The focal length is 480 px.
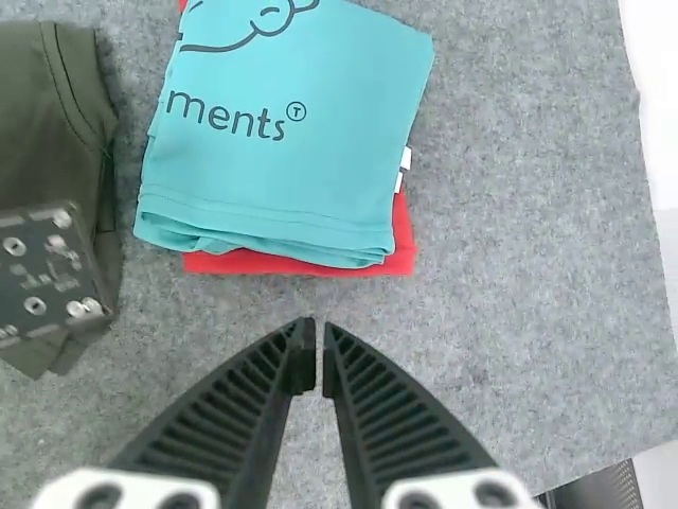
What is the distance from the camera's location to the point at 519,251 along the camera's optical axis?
36.9cm

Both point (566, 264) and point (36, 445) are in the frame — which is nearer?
point (36, 445)

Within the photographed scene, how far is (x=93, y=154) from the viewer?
279 millimetres

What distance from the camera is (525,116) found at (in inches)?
14.74

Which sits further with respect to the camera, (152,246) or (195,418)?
(152,246)

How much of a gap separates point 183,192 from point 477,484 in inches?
8.58

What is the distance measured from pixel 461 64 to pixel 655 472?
844 millimetres

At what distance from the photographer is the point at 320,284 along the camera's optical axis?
320 mm

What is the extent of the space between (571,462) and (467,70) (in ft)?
1.027

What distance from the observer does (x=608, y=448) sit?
390 millimetres

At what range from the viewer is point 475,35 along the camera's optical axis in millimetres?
362

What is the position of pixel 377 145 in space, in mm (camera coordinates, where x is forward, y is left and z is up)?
(285, -25, 62)

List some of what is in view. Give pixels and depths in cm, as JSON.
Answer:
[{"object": "teal shirt", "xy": [285, 139], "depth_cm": 27.4}]

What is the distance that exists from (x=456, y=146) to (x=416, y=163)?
3.5 centimetres

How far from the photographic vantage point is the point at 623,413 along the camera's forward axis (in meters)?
0.396

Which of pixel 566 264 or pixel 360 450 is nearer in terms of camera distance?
pixel 360 450

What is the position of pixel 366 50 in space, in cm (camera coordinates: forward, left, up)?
(28.6, -1.8, 11.9)

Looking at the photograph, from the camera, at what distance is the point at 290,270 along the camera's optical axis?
0.284 meters
